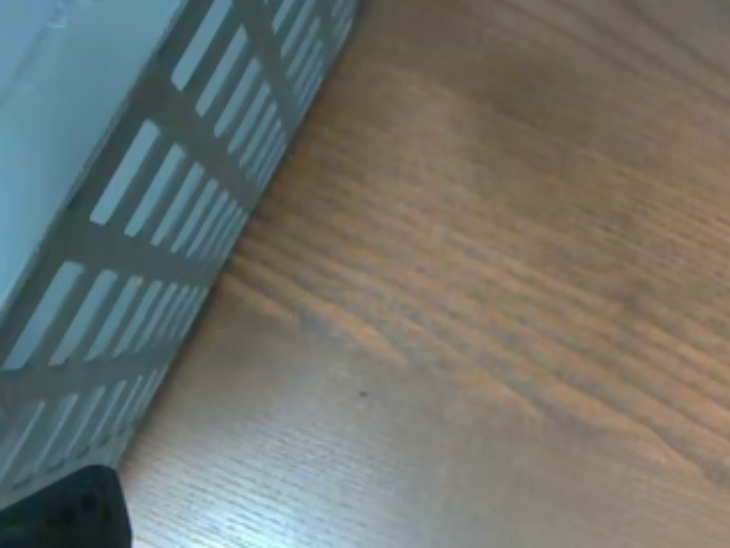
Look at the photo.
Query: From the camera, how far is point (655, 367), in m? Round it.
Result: 0.37 m.
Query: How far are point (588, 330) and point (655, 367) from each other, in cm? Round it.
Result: 4 cm.
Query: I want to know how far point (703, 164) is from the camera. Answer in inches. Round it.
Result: 15 in.
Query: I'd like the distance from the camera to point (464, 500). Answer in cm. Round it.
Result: 37 cm.
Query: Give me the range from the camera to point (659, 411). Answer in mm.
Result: 366 mm.
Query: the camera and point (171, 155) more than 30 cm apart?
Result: Nope.
